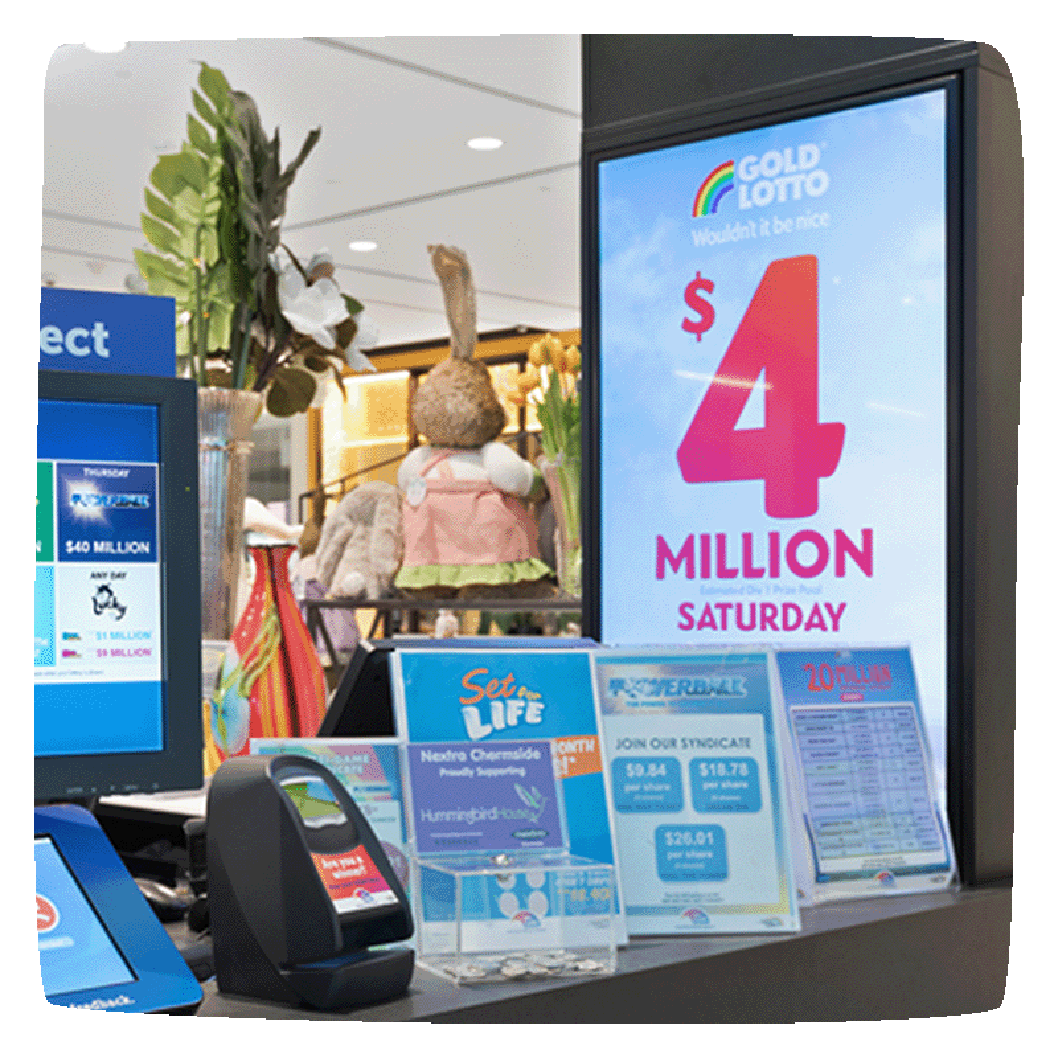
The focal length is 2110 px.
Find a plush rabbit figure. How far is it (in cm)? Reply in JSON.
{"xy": [466, 474], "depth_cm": 386.7}
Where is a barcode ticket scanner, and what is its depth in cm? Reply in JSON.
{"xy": [299, 888], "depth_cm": 149.4}
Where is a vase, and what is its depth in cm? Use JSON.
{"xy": [222, 497], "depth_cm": 232.4}
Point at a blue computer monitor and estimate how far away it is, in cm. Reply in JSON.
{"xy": [117, 589], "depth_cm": 160.6}
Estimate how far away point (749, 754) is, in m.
1.744
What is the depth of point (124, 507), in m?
1.613
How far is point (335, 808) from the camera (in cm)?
154.5
